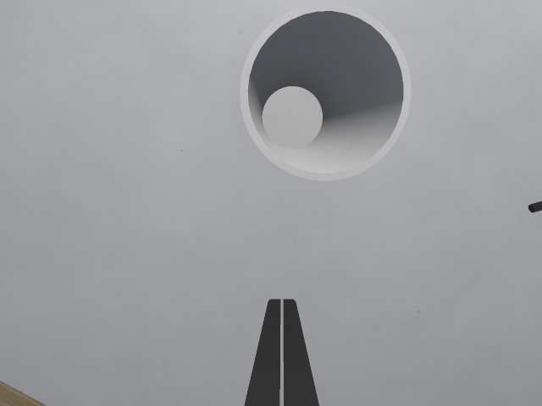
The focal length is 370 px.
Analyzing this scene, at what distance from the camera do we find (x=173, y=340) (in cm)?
26.5

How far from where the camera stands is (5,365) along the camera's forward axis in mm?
260

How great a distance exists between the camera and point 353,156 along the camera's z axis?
0.161m

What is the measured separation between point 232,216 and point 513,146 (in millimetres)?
202

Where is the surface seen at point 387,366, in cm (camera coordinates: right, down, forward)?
(8.7, 12.2, 27.9)

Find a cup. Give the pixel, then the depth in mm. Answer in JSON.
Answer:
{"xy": [325, 91], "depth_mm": 223}

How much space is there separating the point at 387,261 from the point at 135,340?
0.614 feet

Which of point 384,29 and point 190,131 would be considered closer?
point 384,29

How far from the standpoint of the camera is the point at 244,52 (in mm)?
240

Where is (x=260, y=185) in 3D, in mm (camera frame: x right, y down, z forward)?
(-7, -12, 253)

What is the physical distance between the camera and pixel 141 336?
263 mm

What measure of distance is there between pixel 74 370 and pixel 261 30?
0.265 metres

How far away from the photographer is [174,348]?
0.266 metres

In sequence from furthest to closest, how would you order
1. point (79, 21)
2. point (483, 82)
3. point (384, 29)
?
point (483, 82)
point (79, 21)
point (384, 29)

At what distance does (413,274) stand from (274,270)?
0.101m

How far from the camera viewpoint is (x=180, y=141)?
9.68 inches

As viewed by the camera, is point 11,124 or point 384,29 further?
point 11,124

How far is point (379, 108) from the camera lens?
0.533 feet
